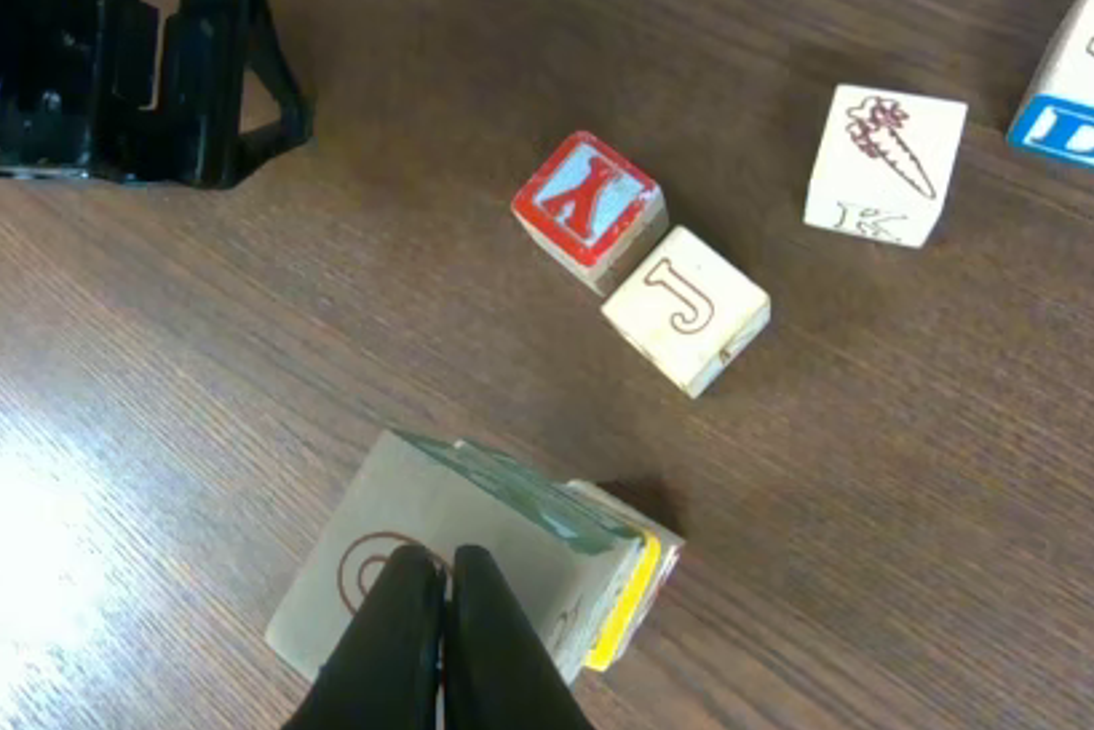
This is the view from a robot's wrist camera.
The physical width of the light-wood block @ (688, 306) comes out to 0.032 meters.
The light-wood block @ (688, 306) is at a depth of 0.218 meters.
